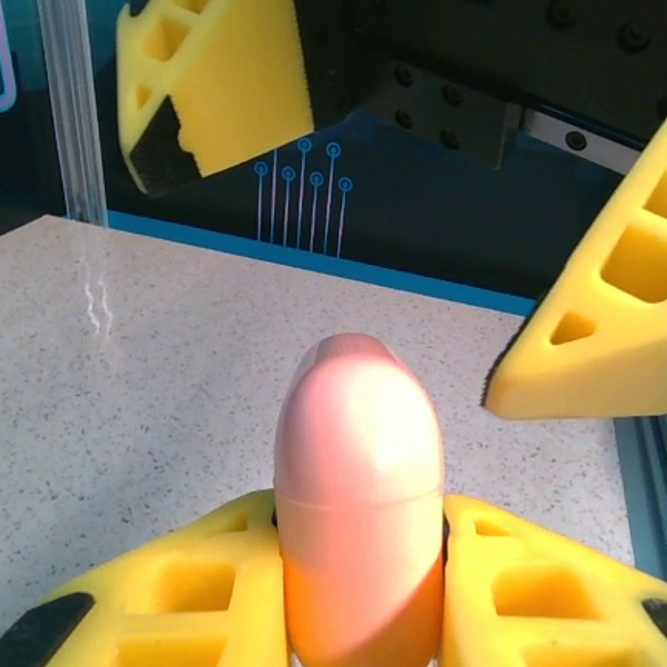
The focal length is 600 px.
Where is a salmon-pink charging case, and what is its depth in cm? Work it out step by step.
Location: (359, 444)
Opposite edges: (276, 509), (441, 509)
Apparent size = 441 - 276 = 165 px
True size ≈ 2.0 cm
Distance = focal length · true size / apparent size = 600 · 2.0 / 165 = 7.3 cm
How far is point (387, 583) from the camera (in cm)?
6.7
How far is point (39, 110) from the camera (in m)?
0.727
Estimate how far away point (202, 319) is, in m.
0.595
